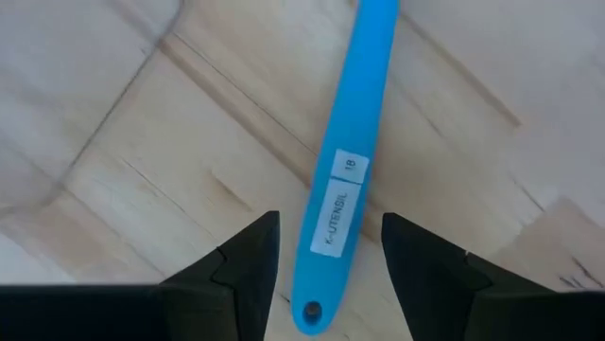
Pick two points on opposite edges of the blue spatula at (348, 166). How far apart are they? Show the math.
Physical size ≈ 2.0 cm
Endpoints: (318, 159), (371, 172)
Size in pixels = √((371 - 318)² + (172 - 159)²) = 55 px
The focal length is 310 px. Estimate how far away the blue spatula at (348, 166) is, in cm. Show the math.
Depth = focal length · physical size / size in pixels = 310 · 2.0 / 55 = 11.3 cm
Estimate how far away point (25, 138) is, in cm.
14.0
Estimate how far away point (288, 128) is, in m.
0.13
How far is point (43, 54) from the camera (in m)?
0.13
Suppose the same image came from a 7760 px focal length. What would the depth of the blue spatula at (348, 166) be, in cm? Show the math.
Depth = focal length · physical size / size in pixels = 7760 · 2.0 / 55 = 282.2 cm
